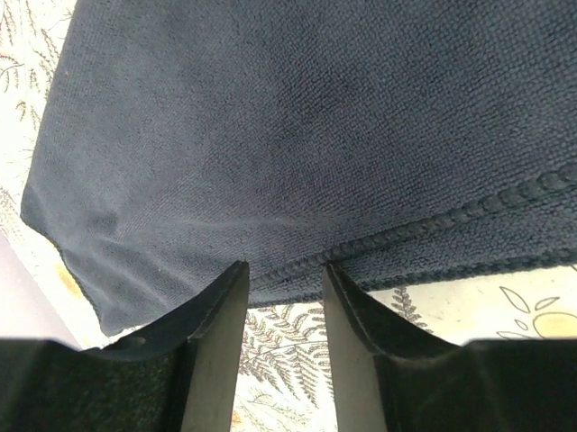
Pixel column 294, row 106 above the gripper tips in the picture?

yes

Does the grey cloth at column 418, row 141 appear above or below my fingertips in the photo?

above

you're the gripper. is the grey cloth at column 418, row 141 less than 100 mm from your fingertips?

yes

